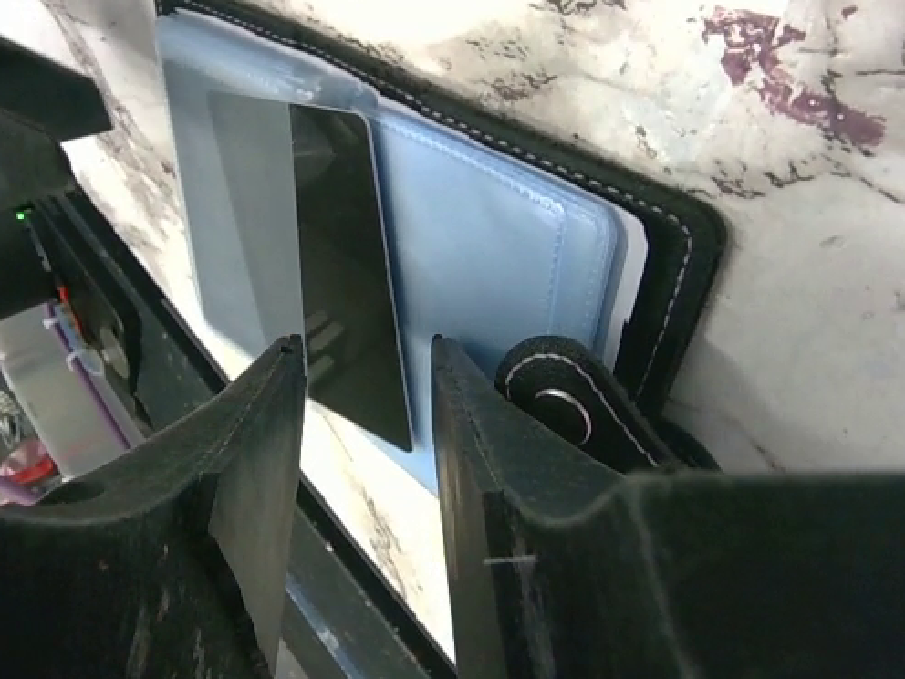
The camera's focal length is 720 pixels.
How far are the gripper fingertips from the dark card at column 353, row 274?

19 mm

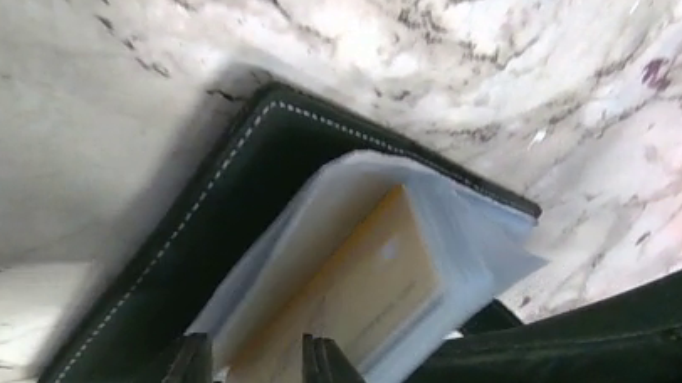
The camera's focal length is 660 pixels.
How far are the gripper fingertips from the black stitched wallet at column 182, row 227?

32 mm

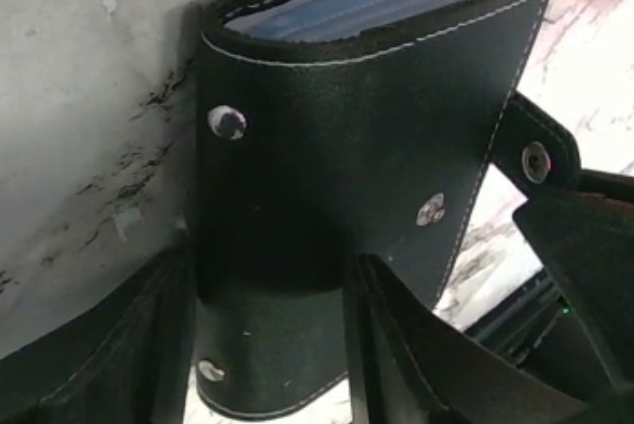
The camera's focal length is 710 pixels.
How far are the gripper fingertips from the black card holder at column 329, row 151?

35 mm

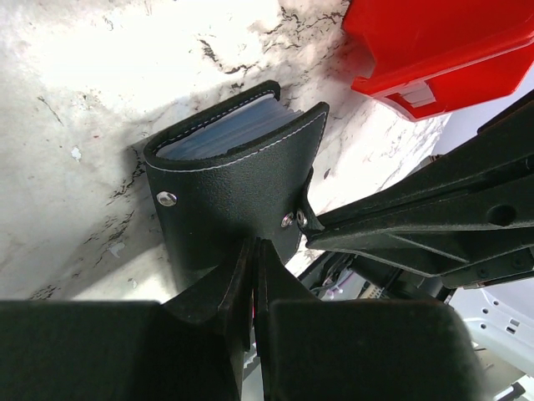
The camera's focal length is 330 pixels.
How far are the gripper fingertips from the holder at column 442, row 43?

115 mm

